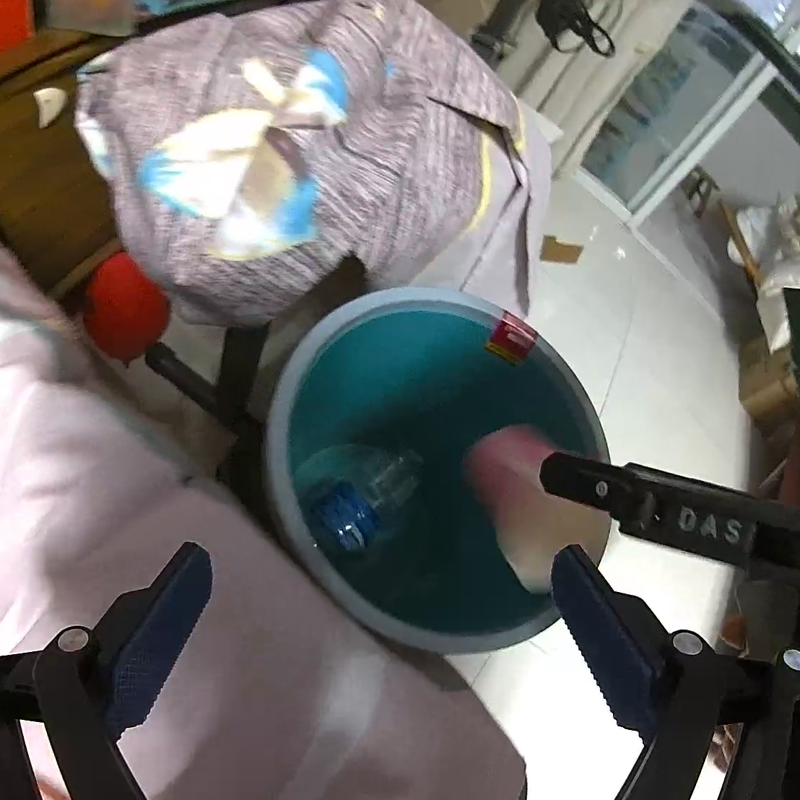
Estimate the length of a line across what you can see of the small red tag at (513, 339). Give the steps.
Physical size ≈ 3.3 cm
Edges: (493, 329), (532, 350)
Apparent size = √((532 − 493)² + (350 − 329)²) = 44 px
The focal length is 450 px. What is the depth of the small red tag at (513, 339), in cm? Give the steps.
Depth = focal length × physical size / apparent size = 450 × 3.3 / 44 = 33.8 cm
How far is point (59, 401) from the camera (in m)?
0.128
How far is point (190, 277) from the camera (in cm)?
23.9
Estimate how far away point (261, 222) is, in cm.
22.8
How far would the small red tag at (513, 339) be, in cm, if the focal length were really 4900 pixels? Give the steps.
Depth = focal length × physical size / apparent size = 4900 × 3.3 / 44 = 367.5 cm
